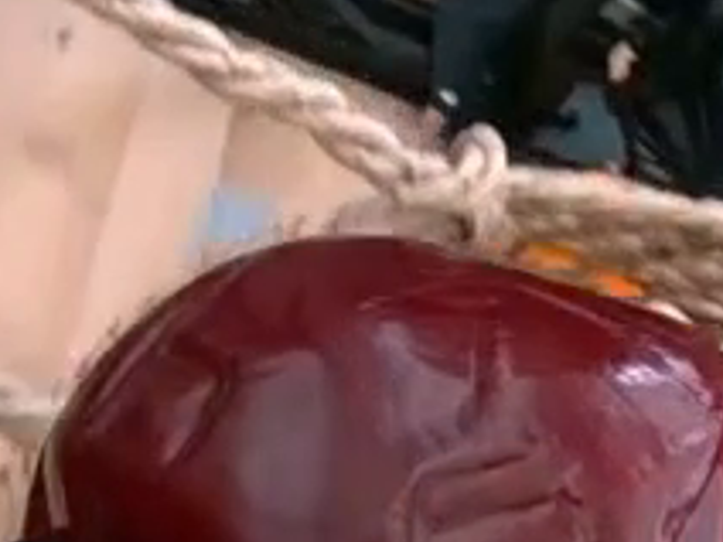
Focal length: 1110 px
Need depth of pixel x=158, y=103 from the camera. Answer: 21.8 inches.
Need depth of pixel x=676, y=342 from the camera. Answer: 4.1 inches.
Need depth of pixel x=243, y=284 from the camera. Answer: 4.1 inches.
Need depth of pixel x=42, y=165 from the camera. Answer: 19.6 inches.
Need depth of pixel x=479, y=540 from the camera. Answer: 3.4 inches.
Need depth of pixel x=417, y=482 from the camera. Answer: 3.5 inches.
